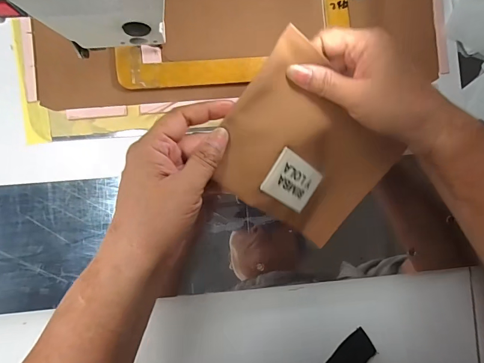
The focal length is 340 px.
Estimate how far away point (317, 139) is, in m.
0.293
